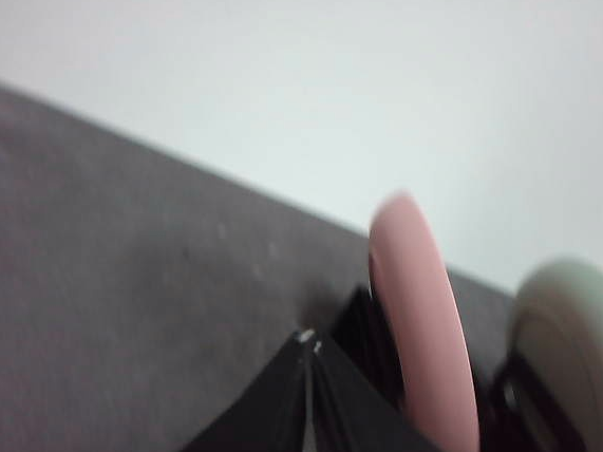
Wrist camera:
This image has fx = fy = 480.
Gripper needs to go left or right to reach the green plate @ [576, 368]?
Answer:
It's right for the green plate @ [576, 368].
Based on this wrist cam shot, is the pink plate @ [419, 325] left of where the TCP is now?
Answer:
no
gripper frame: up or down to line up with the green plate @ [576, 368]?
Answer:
It's down.
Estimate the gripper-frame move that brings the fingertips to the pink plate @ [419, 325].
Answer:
Move 0.058 meters to the right, 0.066 meters down and 0.117 meters forward.
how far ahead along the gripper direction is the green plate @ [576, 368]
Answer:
0.174 meters along the approach axis.
